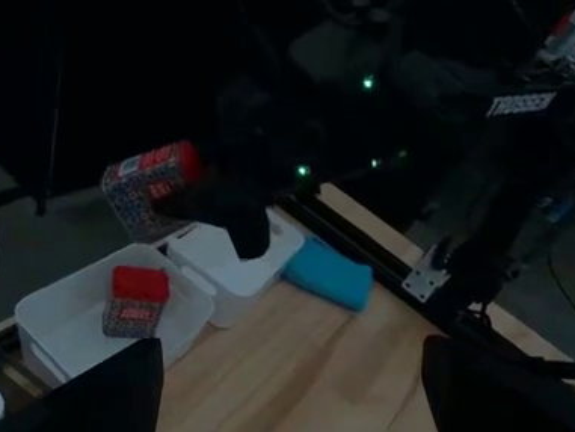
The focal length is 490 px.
### Say whether the arm needs to shift left or right to align with the red square-capped spice jar near (151, 180).
left

### Would a 20 cm advance of the TCP along its approach vector fall short of the red square-capped spice jar near (151, 180)? True or false?
true

